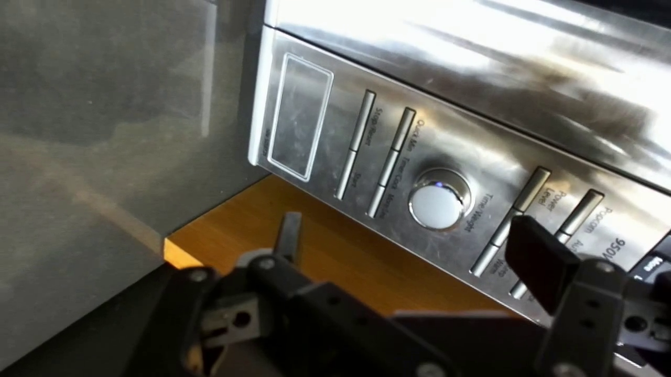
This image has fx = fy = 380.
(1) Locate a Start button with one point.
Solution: 346,174
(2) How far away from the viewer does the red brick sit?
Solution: I can't spot any red brick.
